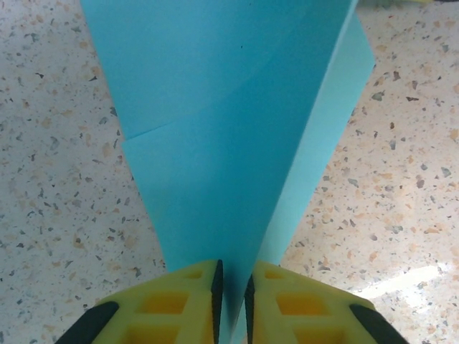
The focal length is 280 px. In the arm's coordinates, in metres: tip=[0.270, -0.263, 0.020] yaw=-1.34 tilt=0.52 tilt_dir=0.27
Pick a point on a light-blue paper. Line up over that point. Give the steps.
Light-blue paper: pixel (234, 92)
Where the gripper would land: (233, 272)
Offset right in the image ≈ 0.001 m
Offset up in the image ≈ 0.064 m
Image right, in the arm's axes = (cos(yaw), sin(yaw)) = (cos(-1.34), sin(-1.34)) = (0.229, -0.973)
Image up, in the arm's axes = (-sin(yaw), cos(yaw)) = (0.973, 0.229)
Move = offset right · image right + offset up · image up = 0.001 · (0.229, -0.973) + 0.064 · (0.973, 0.229) = (0.063, 0.014) m
New position = tip + move = (0.270, -0.263) + (0.063, 0.014) = (0.333, -0.249) m
Length of the move = √(0.063² + 0.014²) = 0.065 m
Already lined up (within 0.02 m)? 0.065 ≥ 0.02, so no
